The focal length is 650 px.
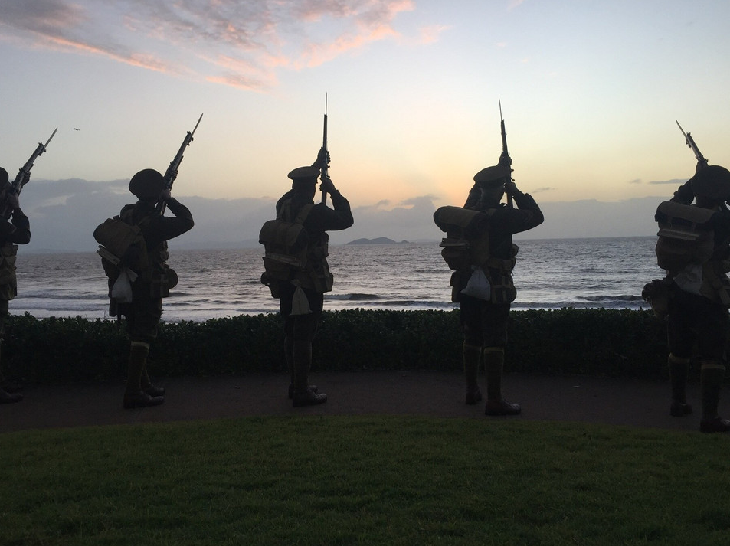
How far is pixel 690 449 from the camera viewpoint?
196 inches

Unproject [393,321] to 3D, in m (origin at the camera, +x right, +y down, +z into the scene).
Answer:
(0.40, 0.69, 9.21)

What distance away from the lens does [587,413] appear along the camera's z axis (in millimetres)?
6608

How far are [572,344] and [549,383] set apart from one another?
0.71 m

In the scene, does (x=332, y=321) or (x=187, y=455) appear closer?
(x=187, y=455)

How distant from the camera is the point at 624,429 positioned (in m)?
5.65

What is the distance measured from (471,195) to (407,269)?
64.5m

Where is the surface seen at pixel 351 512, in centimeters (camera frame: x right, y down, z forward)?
(-8, 143, 382)

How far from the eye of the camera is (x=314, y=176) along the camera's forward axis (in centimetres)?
691

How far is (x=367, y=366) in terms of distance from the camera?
884 centimetres

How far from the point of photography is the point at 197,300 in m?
35.2

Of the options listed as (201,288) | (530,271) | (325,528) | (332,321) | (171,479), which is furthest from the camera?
(530,271)

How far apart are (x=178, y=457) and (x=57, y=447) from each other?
110 cm

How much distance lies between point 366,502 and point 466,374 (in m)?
3.11

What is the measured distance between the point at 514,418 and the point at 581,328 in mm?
2552

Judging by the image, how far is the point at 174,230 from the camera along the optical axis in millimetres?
6877

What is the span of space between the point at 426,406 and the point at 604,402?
77.4 inches

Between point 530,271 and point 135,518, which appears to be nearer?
point 135,518

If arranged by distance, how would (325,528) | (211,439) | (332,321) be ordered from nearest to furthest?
(325,528), (211,439), (332,321)

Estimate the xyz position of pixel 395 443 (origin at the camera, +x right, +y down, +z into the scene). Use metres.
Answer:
(0.25, 1.38, 5.21)

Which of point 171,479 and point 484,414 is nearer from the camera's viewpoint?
point 171,479

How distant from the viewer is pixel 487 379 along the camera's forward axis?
648 centimetres

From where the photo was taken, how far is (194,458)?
487 centimetres
